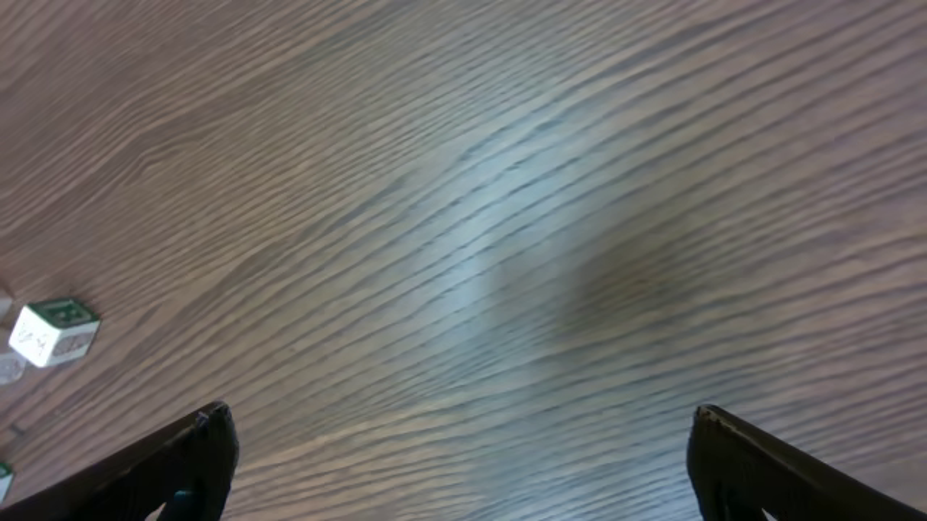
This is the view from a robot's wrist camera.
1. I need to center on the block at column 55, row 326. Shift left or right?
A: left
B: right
A
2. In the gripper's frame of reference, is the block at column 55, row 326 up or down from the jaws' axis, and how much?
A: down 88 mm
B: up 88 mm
A
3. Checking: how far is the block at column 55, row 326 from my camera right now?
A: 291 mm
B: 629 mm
A
